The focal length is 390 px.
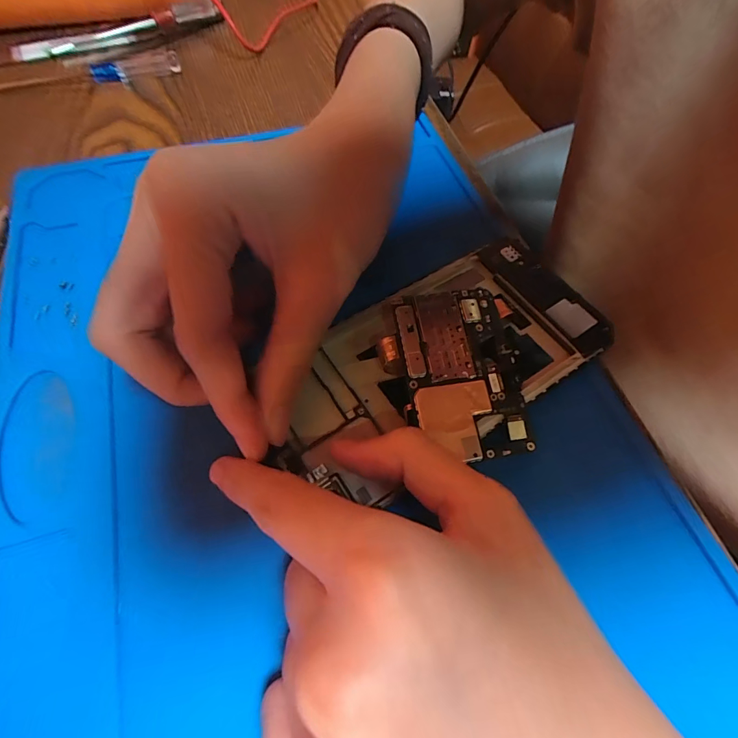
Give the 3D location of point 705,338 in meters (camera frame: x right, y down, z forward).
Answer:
(0.195, -0.017, 0.226)

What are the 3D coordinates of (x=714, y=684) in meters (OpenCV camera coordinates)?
(0.104, 0.095, 0.118)

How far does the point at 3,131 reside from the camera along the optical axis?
9.45 inches

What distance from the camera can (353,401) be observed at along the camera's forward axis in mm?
148

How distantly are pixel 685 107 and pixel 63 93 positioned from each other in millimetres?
356

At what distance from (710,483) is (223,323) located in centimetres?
25.5

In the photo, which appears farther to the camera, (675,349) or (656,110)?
(675,349)

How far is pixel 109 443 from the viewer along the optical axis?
138 mm

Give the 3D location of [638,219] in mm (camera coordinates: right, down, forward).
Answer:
(163, -90, 237)

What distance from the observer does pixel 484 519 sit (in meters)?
0.104

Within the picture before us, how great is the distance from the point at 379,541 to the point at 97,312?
0.102 m

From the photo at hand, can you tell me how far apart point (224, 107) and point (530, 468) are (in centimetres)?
27.1

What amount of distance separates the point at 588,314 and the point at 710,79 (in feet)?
0.441

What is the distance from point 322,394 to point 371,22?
176mm

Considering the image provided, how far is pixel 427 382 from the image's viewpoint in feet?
0.465

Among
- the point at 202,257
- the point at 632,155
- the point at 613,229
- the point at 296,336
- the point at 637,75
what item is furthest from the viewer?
the point at 613,229

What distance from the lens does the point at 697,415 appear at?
225 millimetres

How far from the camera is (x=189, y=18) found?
294 mm

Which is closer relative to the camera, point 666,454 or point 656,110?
point 656,110

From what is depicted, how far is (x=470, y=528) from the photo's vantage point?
0.331 feet

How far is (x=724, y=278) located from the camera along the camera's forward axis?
21.6 centimetres

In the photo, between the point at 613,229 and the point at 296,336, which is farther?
the point at 613,229

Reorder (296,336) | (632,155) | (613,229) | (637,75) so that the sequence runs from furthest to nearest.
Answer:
(613,229) → (632,155) → (637,75) → (296,336)
